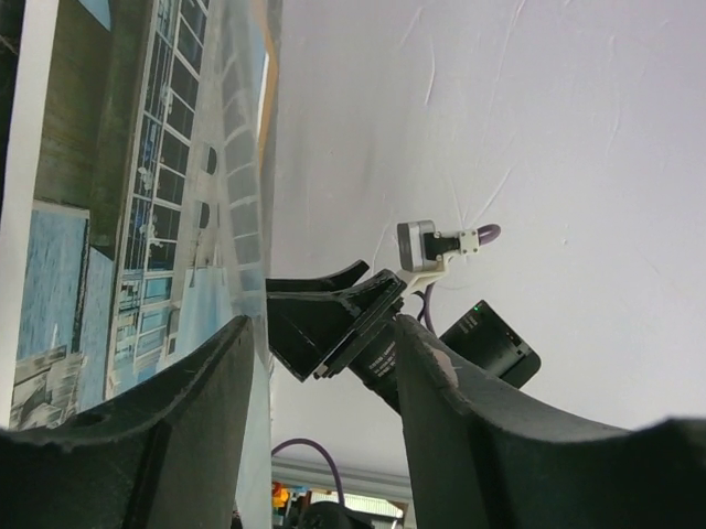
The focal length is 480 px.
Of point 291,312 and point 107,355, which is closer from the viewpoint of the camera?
point 107,355

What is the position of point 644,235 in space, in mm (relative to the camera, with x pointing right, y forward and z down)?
(355, 596, -36)

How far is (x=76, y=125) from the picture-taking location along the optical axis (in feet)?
0.51

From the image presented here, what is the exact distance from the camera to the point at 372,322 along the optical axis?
0.34m

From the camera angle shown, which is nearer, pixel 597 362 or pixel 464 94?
pixel 464 94

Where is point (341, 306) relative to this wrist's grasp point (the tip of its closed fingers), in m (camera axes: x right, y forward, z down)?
(0.001, 0.191, 0.011)

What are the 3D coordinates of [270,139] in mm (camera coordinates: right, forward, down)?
(-90, 514, -136)

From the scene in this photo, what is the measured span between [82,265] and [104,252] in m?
0.01

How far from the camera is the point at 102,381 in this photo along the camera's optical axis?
195 mm

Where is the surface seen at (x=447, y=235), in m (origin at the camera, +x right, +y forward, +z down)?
(0.075, 0.388, -0.023)

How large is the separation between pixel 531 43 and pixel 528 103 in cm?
6.1

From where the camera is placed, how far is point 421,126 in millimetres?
549

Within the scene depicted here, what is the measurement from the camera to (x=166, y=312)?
10.10 inches

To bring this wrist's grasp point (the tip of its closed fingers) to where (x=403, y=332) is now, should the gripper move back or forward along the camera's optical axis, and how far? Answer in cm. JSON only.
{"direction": "back", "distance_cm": 1.9}

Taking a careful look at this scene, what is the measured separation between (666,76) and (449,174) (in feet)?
0.79

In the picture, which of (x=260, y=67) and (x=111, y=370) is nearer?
(x=111, y=370)

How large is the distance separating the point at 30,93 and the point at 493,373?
1.155 feet

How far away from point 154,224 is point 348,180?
37.2cm

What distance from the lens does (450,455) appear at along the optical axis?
8.0cm

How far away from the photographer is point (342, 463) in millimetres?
777

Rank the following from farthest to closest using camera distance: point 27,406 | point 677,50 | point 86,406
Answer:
point 677,50
point 86,406
point 27,406

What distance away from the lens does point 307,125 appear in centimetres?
54.8

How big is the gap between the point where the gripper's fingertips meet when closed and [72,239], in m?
0.09

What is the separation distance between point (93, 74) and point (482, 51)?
448 millimetres

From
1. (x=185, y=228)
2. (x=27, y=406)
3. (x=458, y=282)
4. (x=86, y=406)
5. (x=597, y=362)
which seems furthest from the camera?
(x=597, y=362)

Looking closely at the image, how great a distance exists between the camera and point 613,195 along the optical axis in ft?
1.89

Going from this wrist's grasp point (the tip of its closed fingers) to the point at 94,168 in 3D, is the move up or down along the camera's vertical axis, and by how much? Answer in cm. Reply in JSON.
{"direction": "up", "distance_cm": 5.4}
